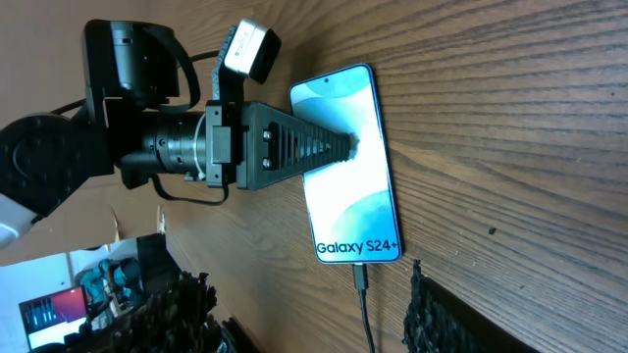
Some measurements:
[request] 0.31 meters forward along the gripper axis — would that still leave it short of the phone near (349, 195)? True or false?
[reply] false
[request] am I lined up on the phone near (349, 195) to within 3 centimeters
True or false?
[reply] false
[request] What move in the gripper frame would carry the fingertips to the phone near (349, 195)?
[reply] right: 0.031 meters, down: 0.057 meters and forward: 0.166 meters
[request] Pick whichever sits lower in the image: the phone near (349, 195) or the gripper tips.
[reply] the gripper tips
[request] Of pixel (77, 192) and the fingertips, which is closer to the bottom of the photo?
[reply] the fingertips
